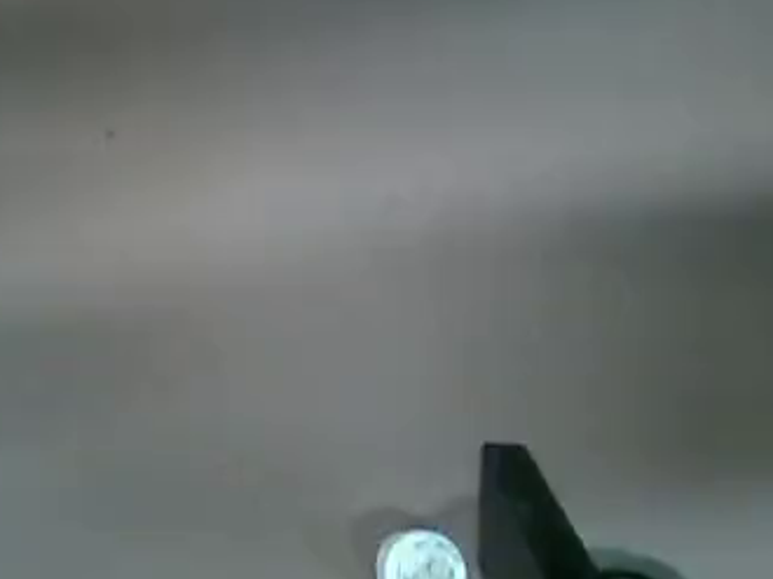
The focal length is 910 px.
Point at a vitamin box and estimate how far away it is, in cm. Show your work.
Location: (422, 575)
Edges: (375, 575), (467, 575)
Apparent size = 467 − 375 = 92 px
Actual size ≈ 3.7 cm
Depth = focal length × actual size ÷ apparent size = 910 × 3.7 ÷ 92 = 36.6 cm
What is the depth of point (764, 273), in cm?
45.1
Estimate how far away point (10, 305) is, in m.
0.448
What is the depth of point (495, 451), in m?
0.138
